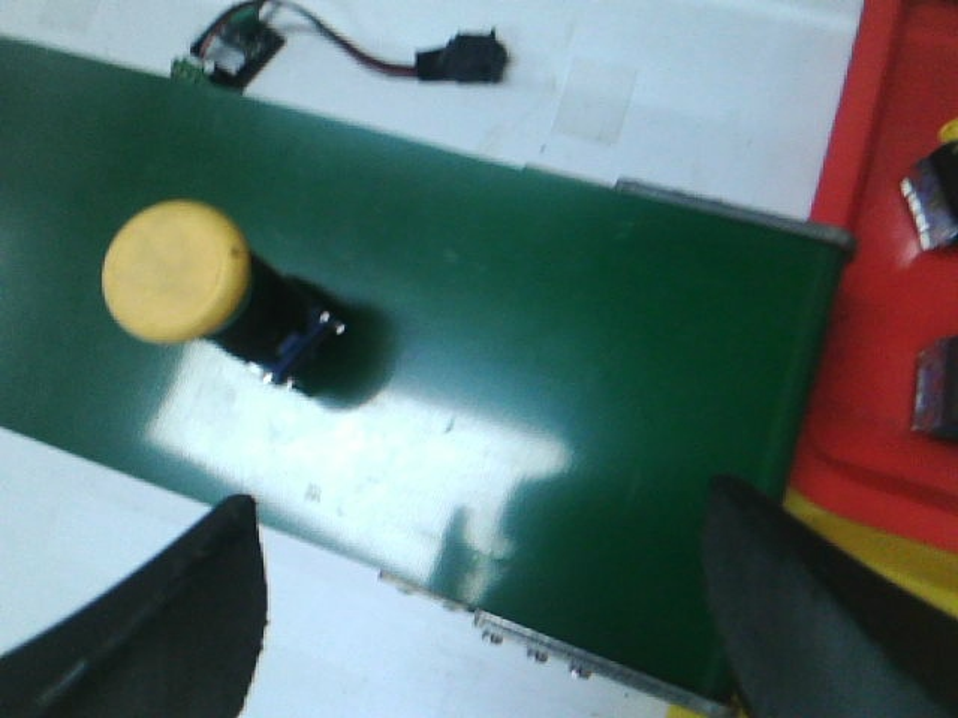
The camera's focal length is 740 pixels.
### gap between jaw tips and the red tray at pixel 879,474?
My estimate: 217 mm.

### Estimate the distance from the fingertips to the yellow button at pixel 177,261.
Something like 109 mm.

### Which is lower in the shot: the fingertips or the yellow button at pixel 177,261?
The fingertips are lower in the shot.

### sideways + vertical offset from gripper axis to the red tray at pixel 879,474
Move the gripper 146 mm right and 72 mm down.

